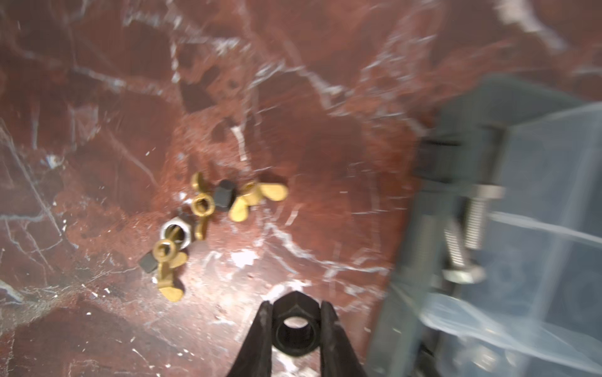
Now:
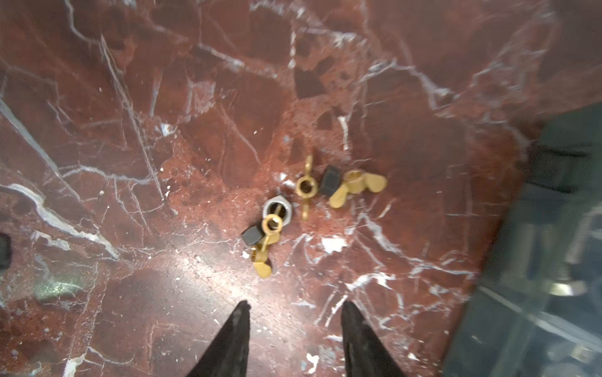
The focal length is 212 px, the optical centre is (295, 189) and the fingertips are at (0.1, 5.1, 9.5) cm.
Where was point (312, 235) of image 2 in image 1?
[221, 252]
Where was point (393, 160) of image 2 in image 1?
[294, 165]
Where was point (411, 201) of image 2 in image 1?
[317, 205]
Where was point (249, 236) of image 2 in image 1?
[145, 264]
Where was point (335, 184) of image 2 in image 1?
[225, 200]
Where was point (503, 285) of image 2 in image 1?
[405, 280]
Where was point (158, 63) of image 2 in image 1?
[33, 93]
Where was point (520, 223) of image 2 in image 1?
[421, 215]
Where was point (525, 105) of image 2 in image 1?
[419, 94]
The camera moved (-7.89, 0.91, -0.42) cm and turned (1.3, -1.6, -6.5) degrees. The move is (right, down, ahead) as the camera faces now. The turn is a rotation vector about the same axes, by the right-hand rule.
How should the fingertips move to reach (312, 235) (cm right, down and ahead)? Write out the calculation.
In image 1: (221, 252)
Lens distortion: small
With the camera's turn undone = (221, 252) rotated by (-1.3, 1.6, 6.5) degrees = (220, 248)
Shift in x = 220 - 312 = -92 px
Pixels from centre = 220 - 295 = -75 px
Depth = (focal length × move right - pixels from centre × move ahead) / shift = (212 × (-7.89) - (-75) × (-0.42)) / (-92) = (-1672.68 - 31.5) / (-92) = -1704.18 / (-92) = 18.5 cm
Right of the camera ≈ 1.5 cm
Down from the camera ≈ 3.8 cm
Offset = (right, down, depth) - fingertips = (1.5, 3.8, 18.5) - (0.1, 5.1, 9.5) = (1.4, -1.3, 9.0) cm
If I closed now, would that point be between the fingertips? no
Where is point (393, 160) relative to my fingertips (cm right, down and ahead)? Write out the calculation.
In image 1: (294, 165)
Lens distortion: small
With the camera's turn undone = (294, 165) rotated by (-1.3, 1.6, 6.5) degrees = (302, 170)
Shift in x = 302 - 393 = -91 px
Pixels from centre = 302 - 295 = 7 px
Depth = (focal length × move right - pixels from centre × move ahead) / shift = (212 × (-7.89) - 7 × (-0.42)) / (-91) = (-1672.68 - (-2.94)) / (-91) = -1669.74 / (-91) = 18.3 cm
Right of the camera ≈ 8.6 cm
Down from the camera ≈ -2.3 cm
Offset = (right, down, depth) - fingertips = (8.6, -2.3, 18.3) - (0.1, 5.1, 9.5) = (8.5, -7.4, 8.8) cm
If I closed now, would that point be between the fingertips? no
